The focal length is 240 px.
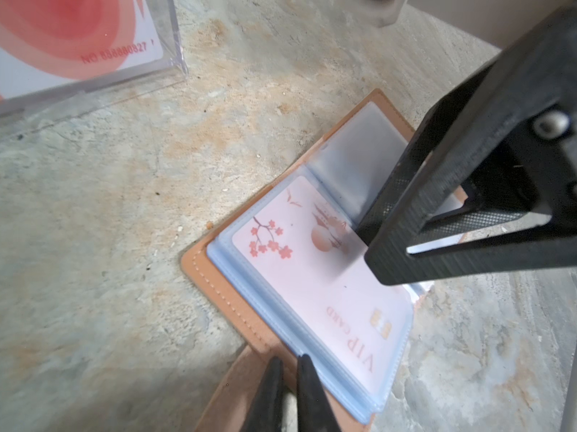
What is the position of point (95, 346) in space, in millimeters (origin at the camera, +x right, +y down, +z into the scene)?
(-64, 41, 79)

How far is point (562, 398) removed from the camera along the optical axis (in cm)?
15.6

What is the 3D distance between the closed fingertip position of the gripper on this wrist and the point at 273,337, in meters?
0.012

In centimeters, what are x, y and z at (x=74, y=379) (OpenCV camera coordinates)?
(-6.7, 4.8, 7.4)

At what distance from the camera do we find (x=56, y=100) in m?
0.097

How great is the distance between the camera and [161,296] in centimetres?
9.1

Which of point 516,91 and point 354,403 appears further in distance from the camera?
point 354,403

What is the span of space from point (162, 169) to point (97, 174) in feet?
0.075

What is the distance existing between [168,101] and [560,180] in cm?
15.5

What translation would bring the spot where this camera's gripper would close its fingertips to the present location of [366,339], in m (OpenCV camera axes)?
(0.035, -0.001, 0.017)

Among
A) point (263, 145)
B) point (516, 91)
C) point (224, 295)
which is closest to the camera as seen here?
point (516, 91)

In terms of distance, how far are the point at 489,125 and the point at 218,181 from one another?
10.4cm

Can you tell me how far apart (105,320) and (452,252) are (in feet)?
0.407

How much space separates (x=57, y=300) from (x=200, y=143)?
0.259 ft

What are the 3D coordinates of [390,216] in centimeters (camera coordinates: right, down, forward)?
(4.1, 0.1, 9.7)

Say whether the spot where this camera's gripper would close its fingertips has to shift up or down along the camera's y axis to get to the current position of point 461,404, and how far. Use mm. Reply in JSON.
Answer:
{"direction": "down", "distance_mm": 41}

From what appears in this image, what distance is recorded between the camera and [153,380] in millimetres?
81

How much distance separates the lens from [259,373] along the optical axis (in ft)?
0.302

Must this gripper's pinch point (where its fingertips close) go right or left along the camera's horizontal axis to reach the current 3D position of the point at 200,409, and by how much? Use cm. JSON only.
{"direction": "left", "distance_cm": 3.2}

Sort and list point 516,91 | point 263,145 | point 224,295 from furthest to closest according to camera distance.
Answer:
point 263,145 → point 224,295 → point 516,91

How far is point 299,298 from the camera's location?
0.103 meters

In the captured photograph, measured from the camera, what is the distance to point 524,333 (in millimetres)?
164

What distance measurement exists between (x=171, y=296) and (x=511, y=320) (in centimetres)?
21.6

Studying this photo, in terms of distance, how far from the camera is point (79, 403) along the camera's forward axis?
0.237 ft

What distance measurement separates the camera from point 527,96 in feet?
0.223

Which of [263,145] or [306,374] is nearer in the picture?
[306,374]
